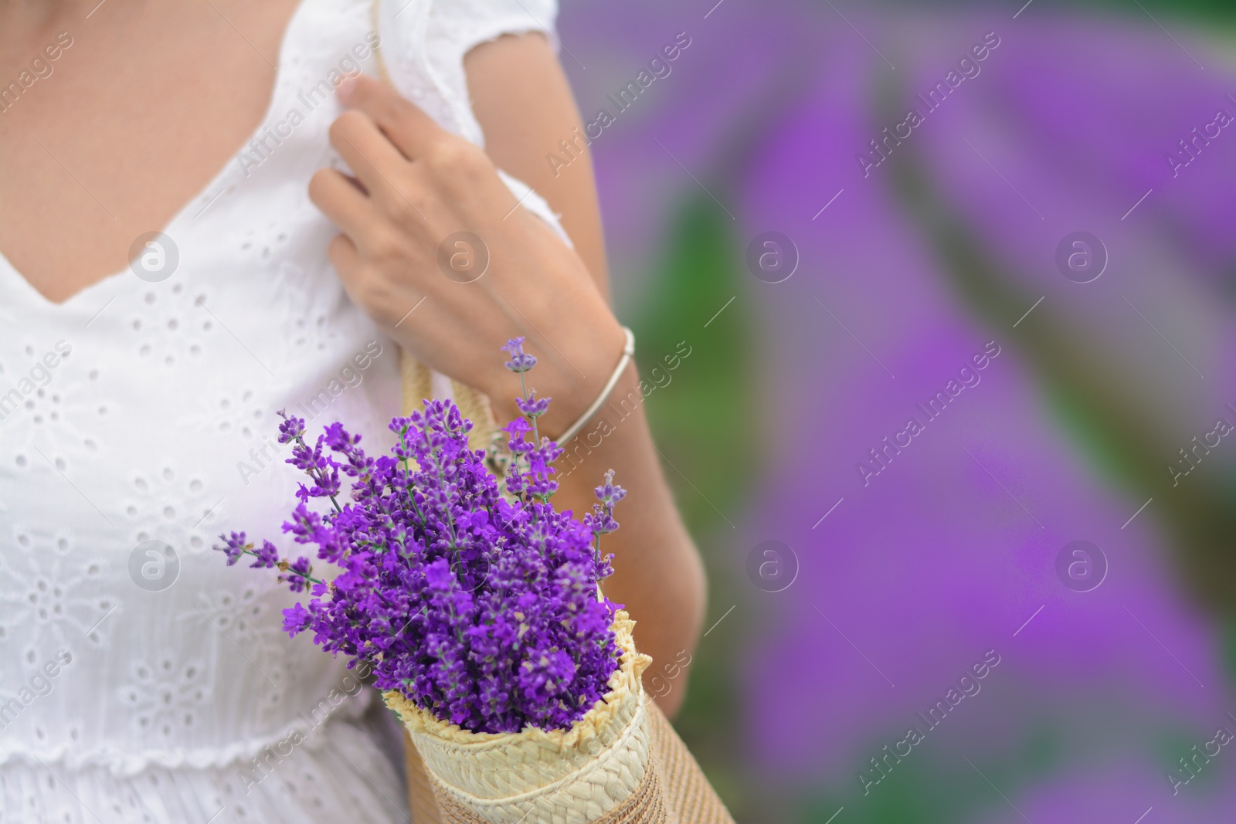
From where this photo was taken, how far away is the silver bracelet at [603, 391]? Report lengths in centimeters.
=> approx. 52 centimetres
